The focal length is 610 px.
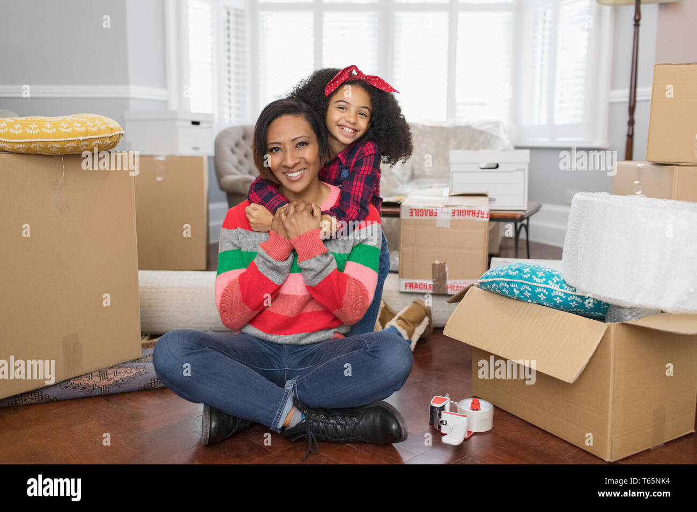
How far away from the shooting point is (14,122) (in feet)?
5.26

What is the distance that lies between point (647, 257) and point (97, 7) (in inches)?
129

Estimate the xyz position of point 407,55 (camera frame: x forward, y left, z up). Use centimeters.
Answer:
(487, -47, 160)

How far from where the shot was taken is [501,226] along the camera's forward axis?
4.54 meters

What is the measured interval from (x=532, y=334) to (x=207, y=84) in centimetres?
355

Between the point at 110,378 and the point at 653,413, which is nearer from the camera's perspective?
the point at 653,413

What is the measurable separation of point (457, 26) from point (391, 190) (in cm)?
167

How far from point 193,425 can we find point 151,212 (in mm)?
1694

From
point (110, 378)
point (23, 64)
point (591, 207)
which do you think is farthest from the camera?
point (23, 64)

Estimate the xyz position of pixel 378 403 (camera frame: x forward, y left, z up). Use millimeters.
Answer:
(1518, -74, -367)

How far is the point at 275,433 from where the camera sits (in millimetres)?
1586

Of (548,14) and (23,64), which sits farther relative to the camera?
(548,14)

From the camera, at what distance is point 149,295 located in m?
2.34

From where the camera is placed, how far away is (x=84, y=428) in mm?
1614

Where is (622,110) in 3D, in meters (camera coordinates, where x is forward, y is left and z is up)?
(4.08, -1.83, 0.97)

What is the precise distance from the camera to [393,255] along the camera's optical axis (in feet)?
11.5

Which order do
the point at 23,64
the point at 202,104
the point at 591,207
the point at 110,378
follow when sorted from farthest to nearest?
1. the point at 202,104
2. the point at 23,64
3. the point at 110,378
4. the point at 591,207

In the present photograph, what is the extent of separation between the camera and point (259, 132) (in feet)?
4.96

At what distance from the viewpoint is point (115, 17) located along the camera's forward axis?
11.3 feet

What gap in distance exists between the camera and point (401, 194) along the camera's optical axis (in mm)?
3781

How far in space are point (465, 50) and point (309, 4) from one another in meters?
1.27

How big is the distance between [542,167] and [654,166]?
2636mm
